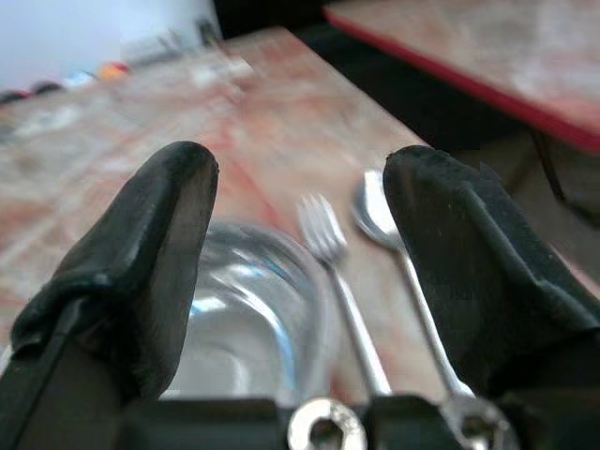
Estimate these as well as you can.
> What's the camera depth reading for the point at (440, 209)? Round it.
0.07 m
> Between the fork located at (336, 273) and the point at (112, 161), what's closest to the camera?
the fork located at (336, 273)
> Roughly how much farther back than the spoon located at (378, 215) is the point at (155, 137)? Round it.
0.23 m
> What's the depth to the point at (474, 223)? Round it.
0.06 m
> Which one is more in the foreground, the point at (185, 177) or the point at (117, 161)?
the point at (185, 177)
> Depth reading at the point at (48, 159)? Round it.
0.48 m
